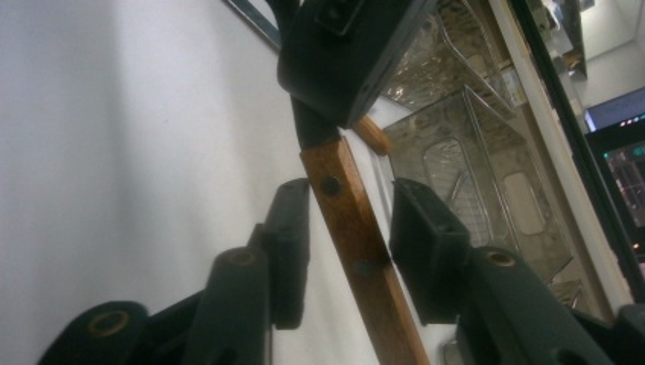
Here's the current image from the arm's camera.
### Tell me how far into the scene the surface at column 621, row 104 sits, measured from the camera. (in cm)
Estimated at 246.2 centimetres.

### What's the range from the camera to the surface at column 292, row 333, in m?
The camera is 0.154 metres from the surface at column 292, row 333.

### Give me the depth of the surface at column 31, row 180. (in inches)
Roughly 4.0 inches from the viewpoint.

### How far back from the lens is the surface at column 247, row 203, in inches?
That's 6.2 inches.

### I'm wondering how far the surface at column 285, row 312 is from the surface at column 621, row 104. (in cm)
Approximately 335.0 centimetres.

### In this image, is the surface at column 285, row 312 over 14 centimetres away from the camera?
no

